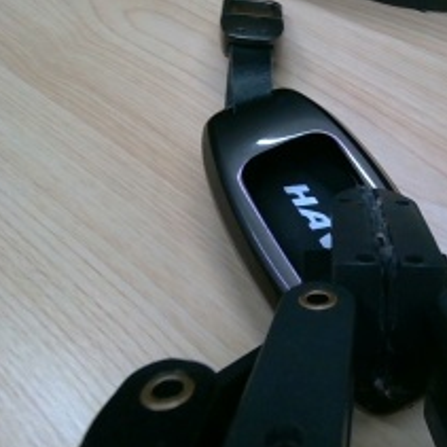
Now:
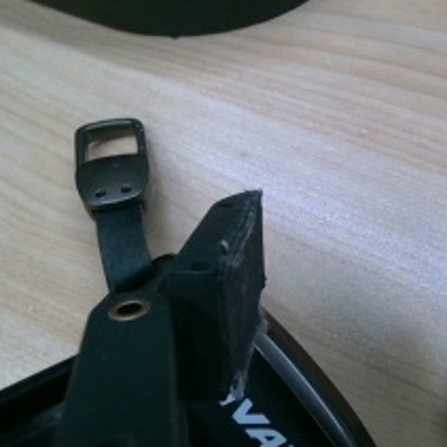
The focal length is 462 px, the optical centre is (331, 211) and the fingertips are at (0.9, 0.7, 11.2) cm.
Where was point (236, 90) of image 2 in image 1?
out of view
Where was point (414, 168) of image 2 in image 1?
out of view
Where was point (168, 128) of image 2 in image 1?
[422, 92]
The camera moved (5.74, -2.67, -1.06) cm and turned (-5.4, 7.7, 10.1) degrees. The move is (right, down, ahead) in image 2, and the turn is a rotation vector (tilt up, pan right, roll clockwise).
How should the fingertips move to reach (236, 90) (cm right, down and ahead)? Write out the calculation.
Match in image 1: out of view, so can't triangulate
Depth by eye ≈ 16.7 cm
Right of the camera = (x − centre x) × depth / focal length = (236 − 331) × 16.7 / 462 = -3.4 cm
Down from the camera = (y − centre y) × depth / focal length = (90 − 211) × 16.7 / 462 = -4.4 cm
From the fingertips = (right, down, depth) − fingertips = (-3.4, -4.4, 16.7) − (0.9, 0.7, 11.2) = (-4.3, -5.1, 5.5) cm
If I closed now, would that point be between the fingertips? no
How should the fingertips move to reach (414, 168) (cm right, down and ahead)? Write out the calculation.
Match in image 1: out of view, so can't triangulate
Depth by eye ≈ 15.3 cm
Right of the camera = (x − centre x) × depth / focal length = (414 − 331) × 15.3 / 462 = 2.7 cm
Down from the camera = (y − centre y) × depth / focal length = (168 − 211) × 15.3 / 462 = -1.4 cm
From the fingertips = (right, down, depth) − fingertips = (2.7, -1.4, 15.3) − (0.9, 0.7, 11.2) = (1.8, -2.1, 4.1) cm
If I closed now, would that point be between the fingertips? no
